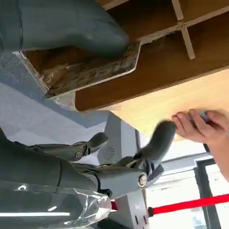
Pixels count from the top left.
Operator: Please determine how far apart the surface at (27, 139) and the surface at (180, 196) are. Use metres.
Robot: Around 2.687 metres, point to point.
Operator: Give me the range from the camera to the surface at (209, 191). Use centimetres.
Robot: Depth: 313.1 centimetres.
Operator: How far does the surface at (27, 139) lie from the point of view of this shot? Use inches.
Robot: The depth is 90.2 inches.
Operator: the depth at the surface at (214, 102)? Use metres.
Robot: It's 0.435 metres away.
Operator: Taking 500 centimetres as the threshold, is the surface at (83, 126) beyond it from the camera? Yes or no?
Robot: no
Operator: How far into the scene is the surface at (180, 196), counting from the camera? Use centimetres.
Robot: It's roughly 349.5 centimetres from the lens.
